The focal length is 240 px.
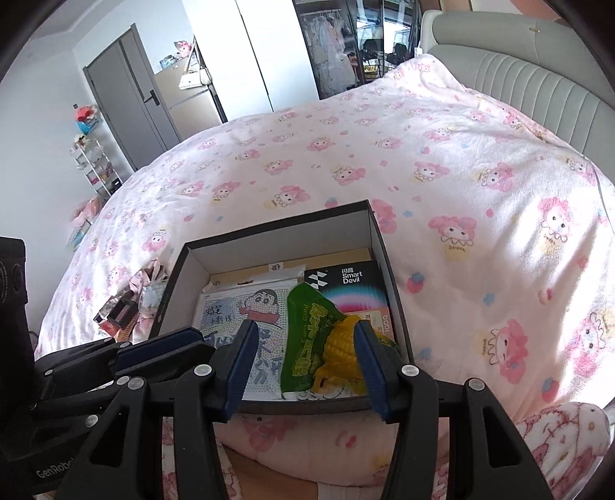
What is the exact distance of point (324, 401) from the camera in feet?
0.536

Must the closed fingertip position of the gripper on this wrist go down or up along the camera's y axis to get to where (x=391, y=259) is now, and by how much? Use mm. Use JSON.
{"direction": "up", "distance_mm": 42}

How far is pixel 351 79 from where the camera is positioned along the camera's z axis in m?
1.459

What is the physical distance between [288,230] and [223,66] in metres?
1.843

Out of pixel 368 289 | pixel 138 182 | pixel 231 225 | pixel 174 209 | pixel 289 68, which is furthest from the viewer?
pixel 289 68

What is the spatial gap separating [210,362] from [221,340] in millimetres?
240

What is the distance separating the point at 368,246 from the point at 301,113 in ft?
2.710

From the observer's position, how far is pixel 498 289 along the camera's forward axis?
0.811ft

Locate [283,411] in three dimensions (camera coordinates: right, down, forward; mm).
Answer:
(-24, 169, 233)

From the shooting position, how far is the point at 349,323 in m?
0.221

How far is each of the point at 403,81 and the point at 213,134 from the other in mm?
946

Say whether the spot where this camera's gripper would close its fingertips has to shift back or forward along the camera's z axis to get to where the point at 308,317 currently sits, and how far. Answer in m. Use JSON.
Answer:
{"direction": "forward", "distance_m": 0.082}

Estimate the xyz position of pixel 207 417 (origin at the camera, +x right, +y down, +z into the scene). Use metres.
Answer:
(-0.032, 0.051, 0.061)

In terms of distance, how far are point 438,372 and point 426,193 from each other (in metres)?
0.334

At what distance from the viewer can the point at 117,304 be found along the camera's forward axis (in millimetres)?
412

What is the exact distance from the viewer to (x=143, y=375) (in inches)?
3.11

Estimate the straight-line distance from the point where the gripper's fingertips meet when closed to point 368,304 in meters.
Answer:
0.168

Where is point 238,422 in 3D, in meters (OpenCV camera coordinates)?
(-0.085, 0.204, 0.245)

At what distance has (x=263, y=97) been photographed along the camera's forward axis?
5.064ft

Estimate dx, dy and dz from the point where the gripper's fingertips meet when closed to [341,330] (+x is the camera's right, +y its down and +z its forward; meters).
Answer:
(0.034, 0.028, 0.090)

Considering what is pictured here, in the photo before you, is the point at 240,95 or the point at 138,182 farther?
the point at 240,95

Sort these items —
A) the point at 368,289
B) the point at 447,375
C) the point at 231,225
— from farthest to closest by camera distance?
the point at 231,225 > the point at 368,289 > the point at 447,375

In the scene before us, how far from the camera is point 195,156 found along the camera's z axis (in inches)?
33.67

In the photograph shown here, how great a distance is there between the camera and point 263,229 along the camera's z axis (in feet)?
1.101

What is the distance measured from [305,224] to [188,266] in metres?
0.204

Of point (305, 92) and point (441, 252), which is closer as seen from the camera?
point (441, 252)

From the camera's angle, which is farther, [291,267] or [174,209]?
[174,209]
